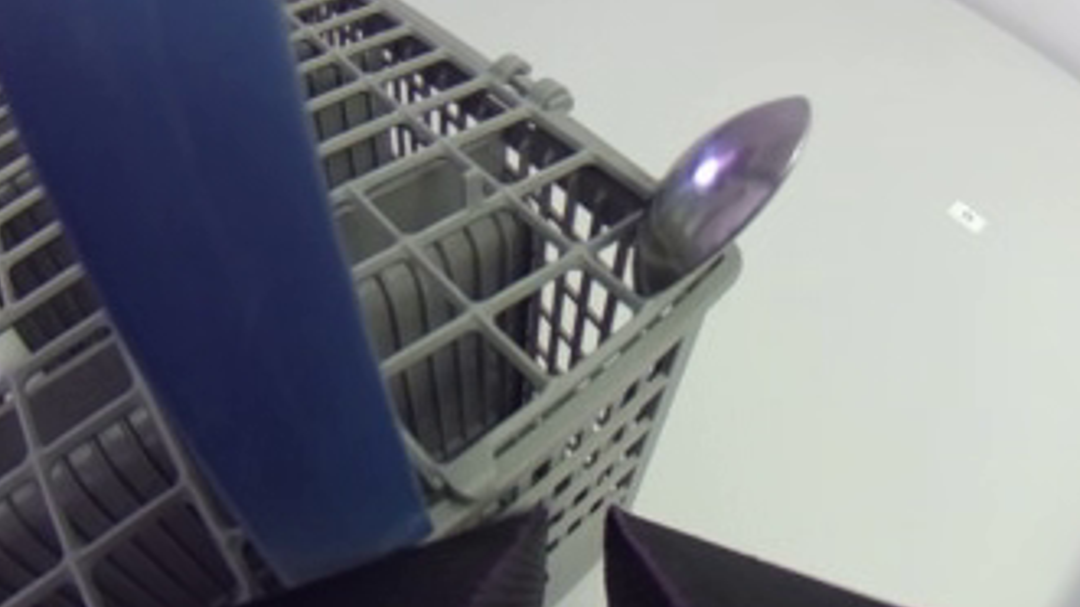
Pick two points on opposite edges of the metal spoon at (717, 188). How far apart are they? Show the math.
Real size ≈ 1.7 cm
Opposite edges: (684, 158), (752, 219)
Size in pixels = sqrt((752 - 684)^2 + (219 - 158)^2) = 91 px
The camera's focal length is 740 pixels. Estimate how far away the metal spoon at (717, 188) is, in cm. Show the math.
Distance = focal length * real size / size in pixels = 740 * 1.7 / 91 = 13.8 cm
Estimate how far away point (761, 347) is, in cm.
25.9
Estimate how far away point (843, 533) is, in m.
0.216
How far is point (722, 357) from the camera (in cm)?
25.5
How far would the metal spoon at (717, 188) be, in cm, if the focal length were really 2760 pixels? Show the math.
Distance = focal length * real size / size in pixels = 2760 * 1.7 / 91 = 51.6 cm
